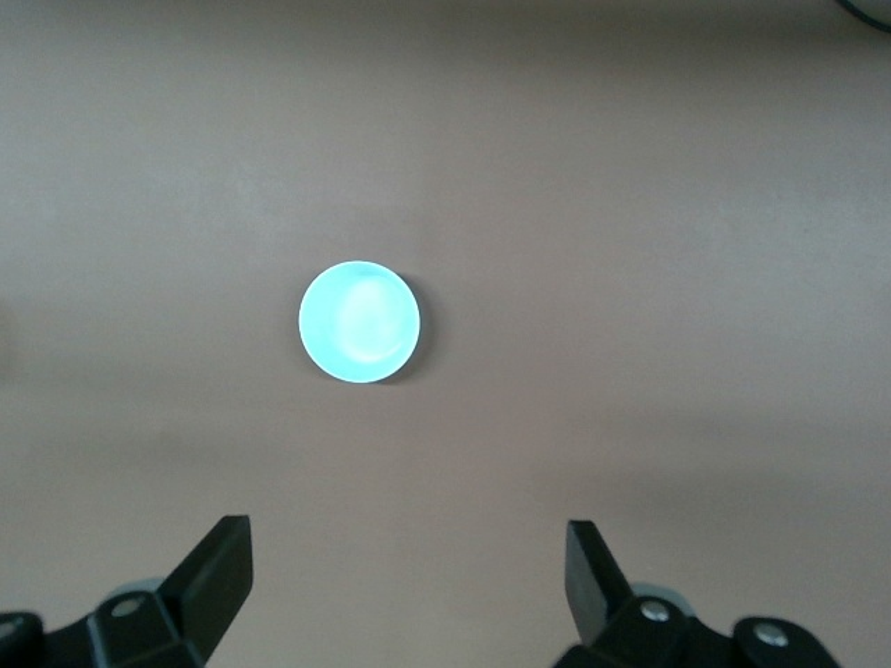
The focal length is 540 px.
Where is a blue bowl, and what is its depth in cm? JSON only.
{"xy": [359, 316], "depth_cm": 56.7}
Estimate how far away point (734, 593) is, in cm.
56.6
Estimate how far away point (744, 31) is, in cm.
52.2
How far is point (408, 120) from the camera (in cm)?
55.1
